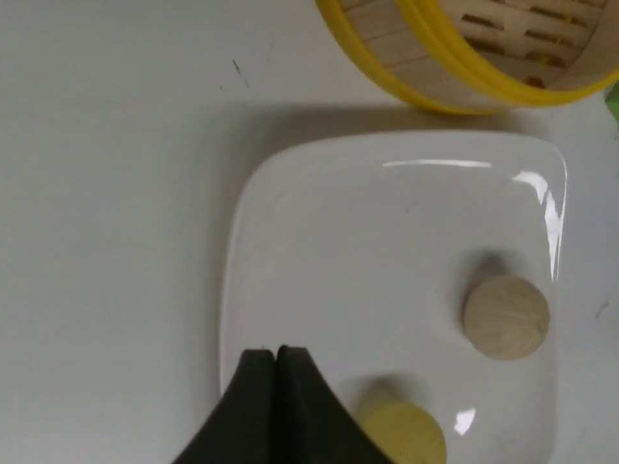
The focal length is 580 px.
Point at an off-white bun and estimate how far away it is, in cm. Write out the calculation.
Position in the image: (507, 307)
Endpoints: (506, 276), (506, 359)
Apparent span = 359 - 276 = 83 px
Actual span ≈ 4.9 cm
Depth = focal length × actual span / apparent span = 580 × 4.9 / 83 = 34.2 cm
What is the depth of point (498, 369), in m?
0.379
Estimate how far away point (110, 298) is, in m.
0.264
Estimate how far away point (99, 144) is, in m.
0.256
